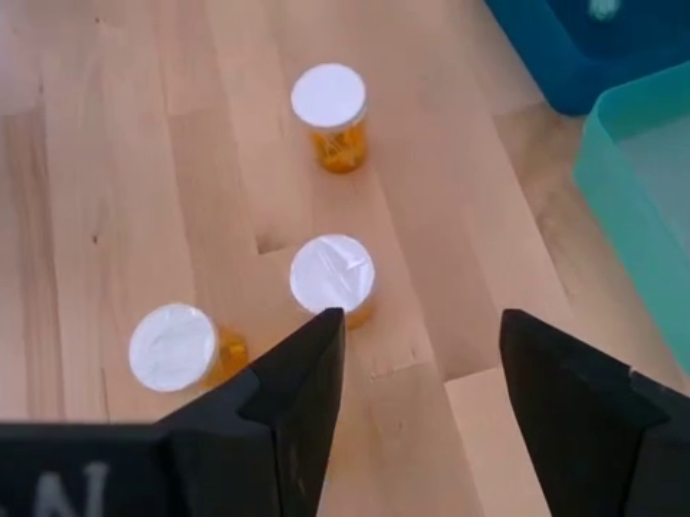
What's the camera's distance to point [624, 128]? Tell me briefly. Point [624, 128] is at a depth of 31.2cm.
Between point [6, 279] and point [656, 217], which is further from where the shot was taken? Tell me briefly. Comparing point [656, 217] with point [6, 279], the object at greater depth is point [6, 279].
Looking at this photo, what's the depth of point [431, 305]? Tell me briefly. Point [431, 305] is at a depth of 30.4cm.
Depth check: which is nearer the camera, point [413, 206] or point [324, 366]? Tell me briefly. Looking at point [413, 206] and point [324, 366], what sits nearer the lens is point [324, 366].
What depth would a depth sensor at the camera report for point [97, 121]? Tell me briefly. Looking through the camera, point [97, 121] is about 37.8cm away.
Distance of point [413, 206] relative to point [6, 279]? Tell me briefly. Point [6, 279] and point [413, 206] are 28.9cm apart.
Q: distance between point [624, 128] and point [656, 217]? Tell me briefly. The direct distance between point [624, 128] and point [656, 217] works out to 10.3cm.
